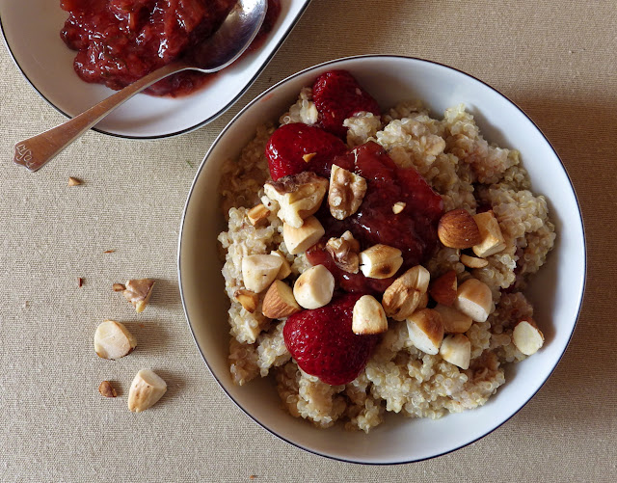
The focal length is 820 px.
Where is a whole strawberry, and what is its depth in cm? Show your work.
Pixel: (329, 341)
Edges: (295, 313), (362, 369)
Size in the image = √((362 - 295)² + (369 - 313)²) = 87 px
Actual size ≈ 3.0 cm
Distance from the camera = focal length · actual size / size in the image = 820 · 3.0 / 87 = 28.3 cm
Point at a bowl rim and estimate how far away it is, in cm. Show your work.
Pixel: (261, 97)
Edges: (244, 109), (522, 407)
Size in the image = √((522 - 244)² + (407 - 109)²) = 408 px
Actual size ≈ 14.8 cm
Distance from the camera = focal length · actual size / size in the image = 820 · 14.8 / 408 = 29.7 cm
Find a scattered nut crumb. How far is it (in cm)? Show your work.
Pixel: (113, 340)
Edges: (94, 335), (136, 346)
Size in the image = √((136 - 94)² + (346 - 335)²) = 43 px
Actual size ≈ 1.7 cm
Distance from the camera = focal length · actual size / size in the image = 820 · 1.7 / 43 = 32.4 cm
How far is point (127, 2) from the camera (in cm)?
31.2
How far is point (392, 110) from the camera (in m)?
0.318
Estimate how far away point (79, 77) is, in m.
0.330
